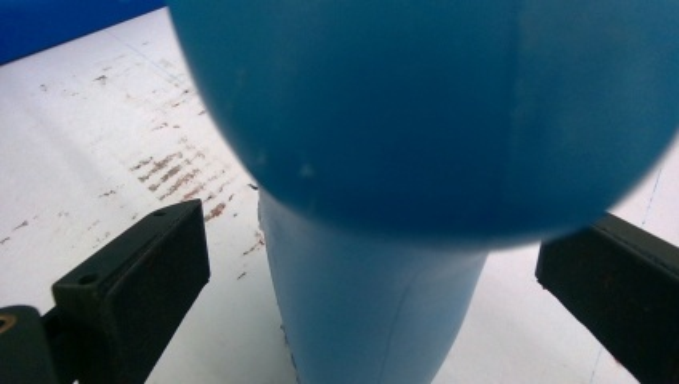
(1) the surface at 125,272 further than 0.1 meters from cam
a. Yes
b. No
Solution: b
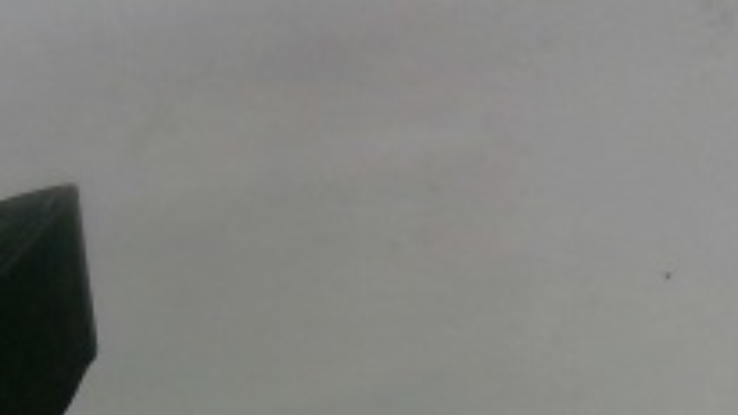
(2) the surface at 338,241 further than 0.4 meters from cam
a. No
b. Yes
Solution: a
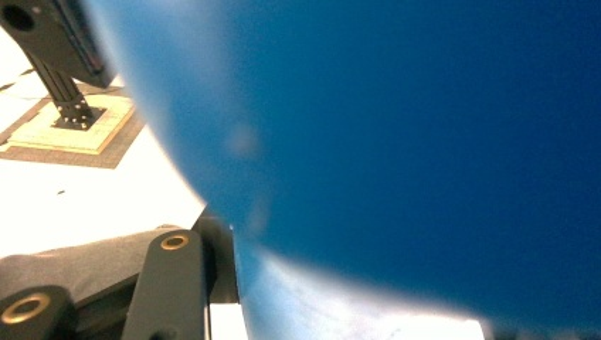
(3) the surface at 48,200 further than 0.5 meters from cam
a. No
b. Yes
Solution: b
